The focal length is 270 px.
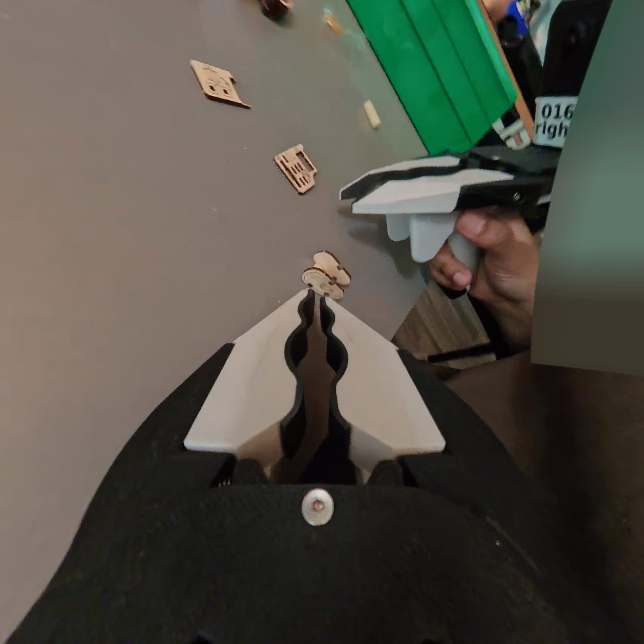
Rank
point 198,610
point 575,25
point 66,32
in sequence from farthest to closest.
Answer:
point 575,25 → point 66,32 → point 198,610

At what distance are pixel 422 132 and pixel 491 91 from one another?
8.6 centimetres

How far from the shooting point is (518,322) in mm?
267

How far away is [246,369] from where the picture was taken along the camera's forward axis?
0.283 feet

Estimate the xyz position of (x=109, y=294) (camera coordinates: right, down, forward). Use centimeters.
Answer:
(-8.2, -1.1, 10.4)

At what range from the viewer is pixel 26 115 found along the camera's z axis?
0.103 metres

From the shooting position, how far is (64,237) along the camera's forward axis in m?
0.100

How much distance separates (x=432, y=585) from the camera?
4.1 cm

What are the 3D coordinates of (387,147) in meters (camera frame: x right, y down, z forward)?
(0.075, -0.199, 0.310)

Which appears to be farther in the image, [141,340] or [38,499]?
[141,340]

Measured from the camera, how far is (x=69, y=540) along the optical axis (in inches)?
3.21

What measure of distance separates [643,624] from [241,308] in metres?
0.199

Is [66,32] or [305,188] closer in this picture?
[66,32]

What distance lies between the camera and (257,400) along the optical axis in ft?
0.248

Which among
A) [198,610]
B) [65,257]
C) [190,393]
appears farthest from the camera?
[65,257]

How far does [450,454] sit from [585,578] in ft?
0.393

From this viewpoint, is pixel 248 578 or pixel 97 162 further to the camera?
pixel 97 162

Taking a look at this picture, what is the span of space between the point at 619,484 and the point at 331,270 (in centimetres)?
18.1

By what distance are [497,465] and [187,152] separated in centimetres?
18.4

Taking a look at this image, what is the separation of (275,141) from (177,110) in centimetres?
6.4

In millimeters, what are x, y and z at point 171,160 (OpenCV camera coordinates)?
(-75, -81, 136)

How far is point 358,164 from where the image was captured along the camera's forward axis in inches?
10.10

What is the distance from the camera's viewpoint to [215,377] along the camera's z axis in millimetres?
83
